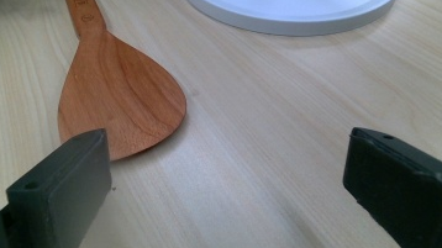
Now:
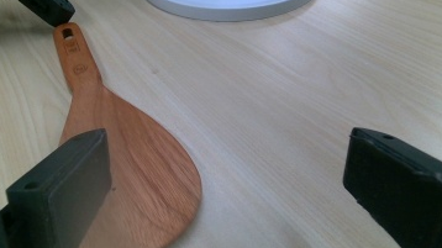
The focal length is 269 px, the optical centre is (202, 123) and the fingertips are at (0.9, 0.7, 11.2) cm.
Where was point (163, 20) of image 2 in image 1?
[206, 27]
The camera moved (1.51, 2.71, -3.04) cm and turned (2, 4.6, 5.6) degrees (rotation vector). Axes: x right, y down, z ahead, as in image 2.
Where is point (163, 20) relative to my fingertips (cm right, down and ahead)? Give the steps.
Same point in image 1: (206, 27)
Lens distortion: small
Corrected for the turn = (206, 27) rotated by (-2, -4.6, -5.6) degrees = (176, 38)
Shift in y = 38 - 20 = 18 px
Pixels from centre = 38 - 123 = -85 px
Depth = (focal length · move down - pixels from centre · move ahead) / shift = (269 · 2.71 - (-85) · (-3.04)) / 18 = (728.99 - 258.4) / 18 = 470.59 / 18 = 26.1 cm
Right of the camera = (x - centre x) · depth / focal length = (163 - 202) · 26.1 / 269 = -3.8 cm
Down from the camera = (y - centre y) · depth / focal length = (20 - 123) · 26.1 / 269 = -10.0 cm
Offset = (right, down, depth) - fingertips = (-3.8, -10.0, 26.1) - (0.9, 0.7, 11.2) = (-4.7, -10.7, 14.9) cm
Between the fingers? no
